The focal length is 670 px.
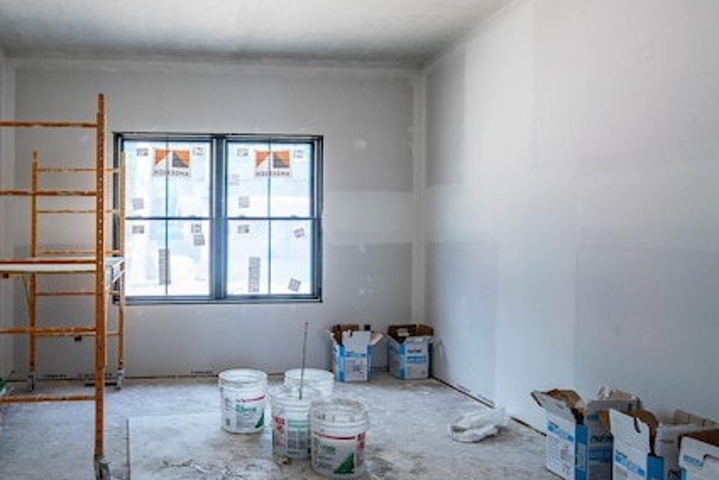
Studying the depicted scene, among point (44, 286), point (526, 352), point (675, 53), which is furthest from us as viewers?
point (44, 286)

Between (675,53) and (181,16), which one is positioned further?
(181,16)

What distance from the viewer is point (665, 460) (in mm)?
2552

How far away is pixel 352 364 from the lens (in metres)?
5.34

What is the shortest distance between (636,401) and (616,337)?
343mm

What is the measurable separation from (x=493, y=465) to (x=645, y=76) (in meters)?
2.00

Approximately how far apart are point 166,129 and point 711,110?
13.2ft

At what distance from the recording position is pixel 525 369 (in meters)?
4.17

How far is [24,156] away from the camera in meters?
5.24

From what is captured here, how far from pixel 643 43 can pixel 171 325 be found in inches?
155

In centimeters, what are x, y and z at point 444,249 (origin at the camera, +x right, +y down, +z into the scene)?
(68, 8, 542)

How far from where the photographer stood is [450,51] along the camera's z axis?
534cm

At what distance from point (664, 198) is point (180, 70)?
12.9ft

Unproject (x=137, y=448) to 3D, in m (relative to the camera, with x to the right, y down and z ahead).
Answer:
(-1.18, 1.12, 3.50)

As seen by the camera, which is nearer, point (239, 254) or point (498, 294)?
point (498, 294)

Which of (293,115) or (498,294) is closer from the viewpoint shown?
(498,294)

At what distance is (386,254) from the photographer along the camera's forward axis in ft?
19.2

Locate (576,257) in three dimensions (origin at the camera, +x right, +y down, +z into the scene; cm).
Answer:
(117, 10, 365)

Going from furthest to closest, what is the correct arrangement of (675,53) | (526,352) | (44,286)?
(44,286), (526,352), (675,53)

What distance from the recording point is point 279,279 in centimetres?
571

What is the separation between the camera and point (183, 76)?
552 centimetres

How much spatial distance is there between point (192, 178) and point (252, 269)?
2.98 ft

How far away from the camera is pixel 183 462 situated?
3283mm
